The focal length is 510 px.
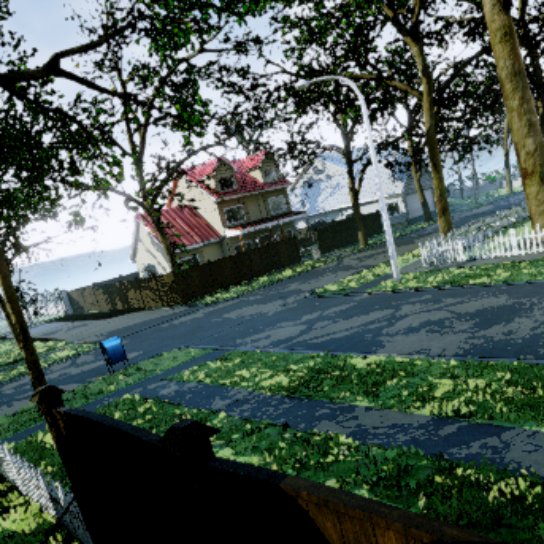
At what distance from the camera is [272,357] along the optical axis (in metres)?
14.8

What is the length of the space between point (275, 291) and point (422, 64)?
1475 centimetres

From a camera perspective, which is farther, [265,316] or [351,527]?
[265,316]

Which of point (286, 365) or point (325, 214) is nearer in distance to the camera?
point (286, 365)

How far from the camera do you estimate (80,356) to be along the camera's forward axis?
24258mm

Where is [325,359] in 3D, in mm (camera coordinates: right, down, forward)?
(1446, 2408, 13446)

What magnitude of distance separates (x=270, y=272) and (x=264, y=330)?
1990cm

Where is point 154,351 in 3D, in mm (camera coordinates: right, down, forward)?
(-4841, 3364, 20703)

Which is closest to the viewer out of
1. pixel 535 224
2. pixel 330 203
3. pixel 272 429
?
pixel 272 429

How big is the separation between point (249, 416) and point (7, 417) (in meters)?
9.47

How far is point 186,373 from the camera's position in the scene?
15.4 meters

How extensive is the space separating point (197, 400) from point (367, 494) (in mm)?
6982

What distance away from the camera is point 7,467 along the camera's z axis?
9.13 meters

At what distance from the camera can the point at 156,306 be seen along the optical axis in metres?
36.8

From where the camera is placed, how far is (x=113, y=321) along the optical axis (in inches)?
1379

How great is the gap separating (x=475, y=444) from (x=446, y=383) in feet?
8.62

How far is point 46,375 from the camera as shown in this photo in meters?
21.6

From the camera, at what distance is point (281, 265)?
39.8m

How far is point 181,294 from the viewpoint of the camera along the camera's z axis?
3382 centimetres

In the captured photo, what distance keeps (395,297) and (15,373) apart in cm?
1793

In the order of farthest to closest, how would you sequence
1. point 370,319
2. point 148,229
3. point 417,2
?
point 148,229 > point 417,2 > point 370,319

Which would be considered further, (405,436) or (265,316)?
(265,316)

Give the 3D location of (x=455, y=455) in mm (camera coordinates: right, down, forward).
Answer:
(2617, 2633, 6865)
